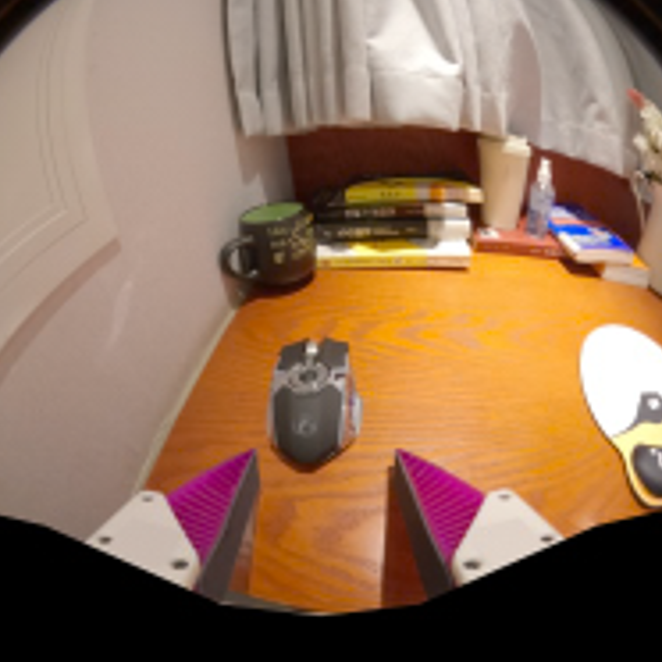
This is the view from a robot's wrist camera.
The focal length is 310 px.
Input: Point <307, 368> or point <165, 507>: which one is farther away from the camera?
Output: point <307, 368>
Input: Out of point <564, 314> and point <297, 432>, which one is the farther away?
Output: point <564, 314>
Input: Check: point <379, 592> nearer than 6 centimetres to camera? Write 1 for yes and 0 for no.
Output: 0
